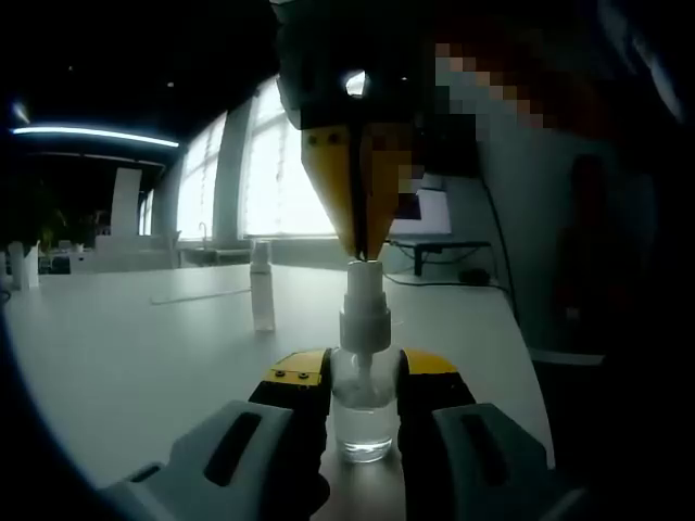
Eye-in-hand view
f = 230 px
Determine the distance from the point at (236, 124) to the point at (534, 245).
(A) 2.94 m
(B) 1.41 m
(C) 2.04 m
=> (A) 2.94 m
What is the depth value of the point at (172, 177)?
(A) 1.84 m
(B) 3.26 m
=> (B) 3.26 m
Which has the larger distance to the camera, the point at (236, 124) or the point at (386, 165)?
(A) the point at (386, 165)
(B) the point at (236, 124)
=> (B) the point at (236, 124)
